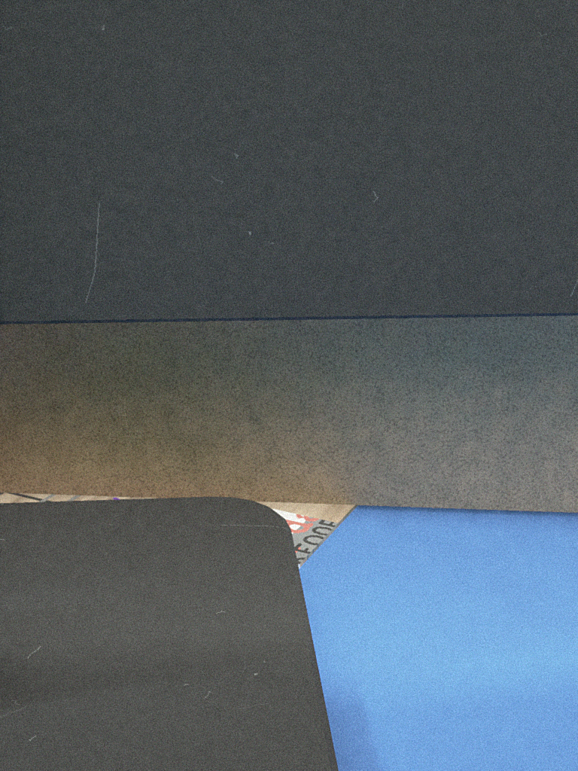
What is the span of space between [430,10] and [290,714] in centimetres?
16.0

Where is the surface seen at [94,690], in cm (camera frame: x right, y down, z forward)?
(-4.6, 7.3, 21.8)

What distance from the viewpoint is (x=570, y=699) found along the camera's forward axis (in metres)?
0.234

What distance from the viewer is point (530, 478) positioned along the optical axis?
0.332m

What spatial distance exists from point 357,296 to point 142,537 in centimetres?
12.2

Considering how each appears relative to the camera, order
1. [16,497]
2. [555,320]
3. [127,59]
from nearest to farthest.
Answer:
[127,59], [555,320], [16,497]

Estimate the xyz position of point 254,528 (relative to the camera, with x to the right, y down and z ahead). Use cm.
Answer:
(-1.1, 4.7, 29.9)

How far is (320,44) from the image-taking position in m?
0.197

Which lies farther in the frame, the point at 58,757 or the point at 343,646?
the point at 343,646

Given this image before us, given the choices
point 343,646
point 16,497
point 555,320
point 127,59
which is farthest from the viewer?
point 16,497

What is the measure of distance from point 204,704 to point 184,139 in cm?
12.9

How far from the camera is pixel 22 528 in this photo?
0.298 m

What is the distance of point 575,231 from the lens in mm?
215

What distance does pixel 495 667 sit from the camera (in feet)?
0.812

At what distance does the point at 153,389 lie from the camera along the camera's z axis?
0.331 meters

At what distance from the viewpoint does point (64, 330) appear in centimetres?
32.6

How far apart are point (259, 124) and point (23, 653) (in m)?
0.143

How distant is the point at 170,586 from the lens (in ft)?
0.867

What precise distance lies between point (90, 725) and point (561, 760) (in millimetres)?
109

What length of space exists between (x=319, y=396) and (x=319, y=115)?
14.1 cm

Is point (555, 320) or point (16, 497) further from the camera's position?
point (16, 497)

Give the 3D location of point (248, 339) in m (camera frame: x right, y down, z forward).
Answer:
(-0.014, -0.016, 0.323)
